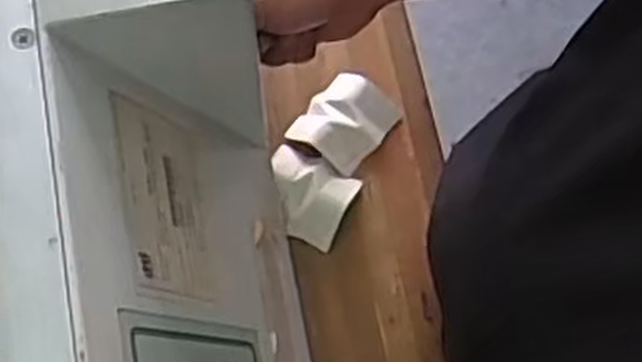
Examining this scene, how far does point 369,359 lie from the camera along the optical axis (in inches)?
23.61

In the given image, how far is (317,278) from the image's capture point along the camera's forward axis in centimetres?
61.4

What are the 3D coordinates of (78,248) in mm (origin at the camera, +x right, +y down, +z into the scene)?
(-95, 26, 365)

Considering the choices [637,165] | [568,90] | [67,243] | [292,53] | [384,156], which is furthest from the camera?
[384,156]

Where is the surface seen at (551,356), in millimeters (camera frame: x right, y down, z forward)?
(88, 67, 361)

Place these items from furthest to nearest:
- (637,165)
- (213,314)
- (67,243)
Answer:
(213,314) > (67,243) > (637,165)

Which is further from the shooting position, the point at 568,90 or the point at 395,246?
the point at 395,246

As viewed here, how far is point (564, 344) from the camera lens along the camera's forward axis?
35.2cm

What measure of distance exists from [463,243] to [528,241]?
7.9 cm

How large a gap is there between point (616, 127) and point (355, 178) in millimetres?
310

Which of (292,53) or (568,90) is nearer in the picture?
(568,90)

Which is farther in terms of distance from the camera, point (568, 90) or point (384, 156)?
point (384, 156)

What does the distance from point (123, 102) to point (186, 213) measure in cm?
6.3

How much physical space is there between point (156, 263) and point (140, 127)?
0.067m

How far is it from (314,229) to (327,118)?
0.078 meters

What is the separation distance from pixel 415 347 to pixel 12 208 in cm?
31.7

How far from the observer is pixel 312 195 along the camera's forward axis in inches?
24.44

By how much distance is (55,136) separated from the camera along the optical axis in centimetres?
37.5

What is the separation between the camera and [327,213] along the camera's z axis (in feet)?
2.034

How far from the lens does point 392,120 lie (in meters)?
0.647

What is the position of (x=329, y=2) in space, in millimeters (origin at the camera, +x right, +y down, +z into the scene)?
(5, -104, 548)

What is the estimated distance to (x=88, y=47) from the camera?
1.328 ft

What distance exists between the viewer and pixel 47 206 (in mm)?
364
